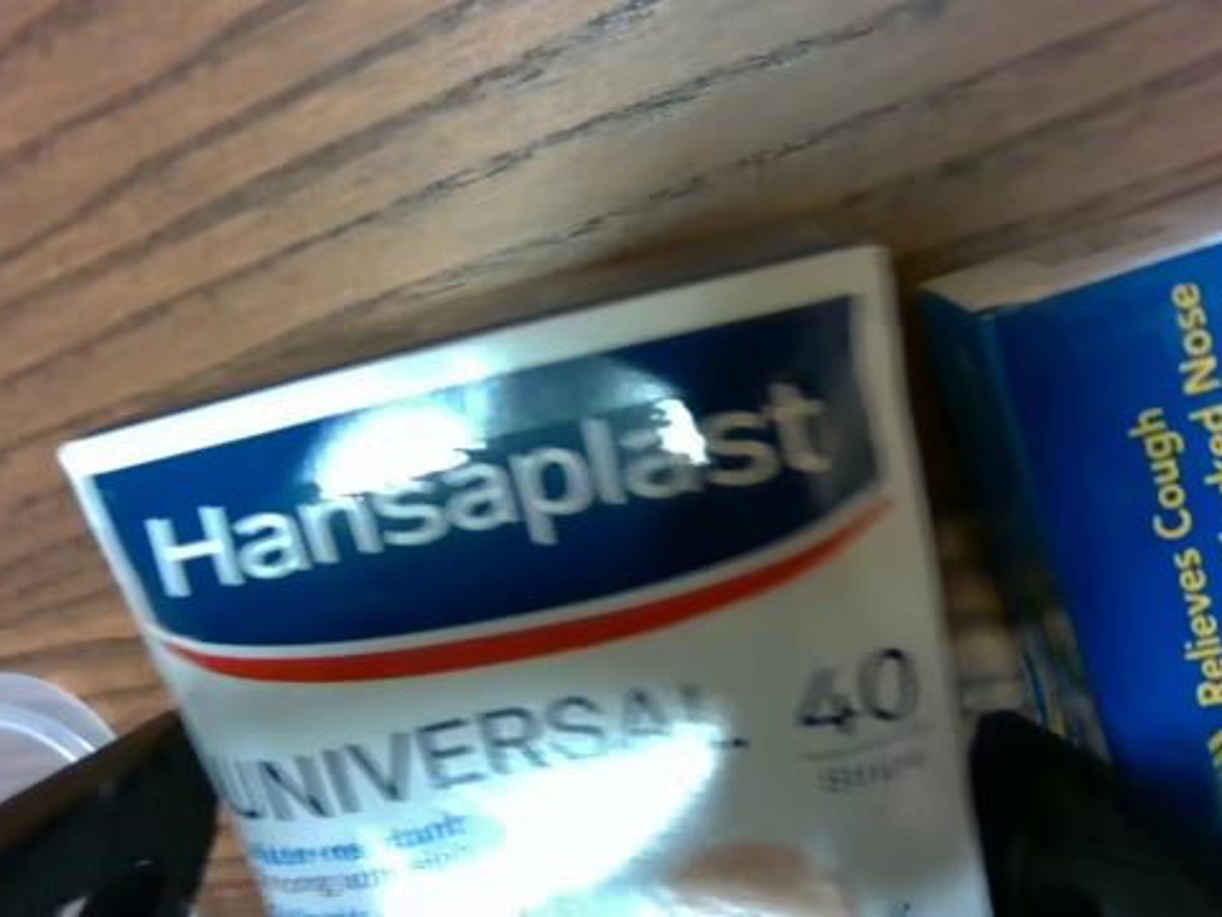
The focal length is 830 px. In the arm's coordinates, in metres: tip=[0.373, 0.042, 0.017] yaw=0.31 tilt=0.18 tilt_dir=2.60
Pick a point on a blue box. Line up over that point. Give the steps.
Blue box: at (1167, 352)
Where the gripper would land: (579, 758)
Error right in the picture ≈ 0.051 m
Error up in the picture ≈ 0.049 m
Picture right, in the arm's axes = (cos(yaw), sin(yaw)) = (cos(0.31), sin(0.31)) = (0.952, 0.305)
Picture up, in the arm's axes = (-sin(yaw), cos(yaw)) = (-0.305, 0.952)
Move = error right × picture right + error up × picture up = 0.051 × (0.952, 0.305) + 0.049 × (-0.305, 0.952) = (0.034, 0.062) m
New position = tip + move = (0.373, 0.042) + (0.034, 0.062) = (0.407, 0.104) m
Distance to move = √(0.034² + 0.062²) = 0.071 m
Lined up before the move (within 0.02 m)? 0.071 ≥ 0.02, so no
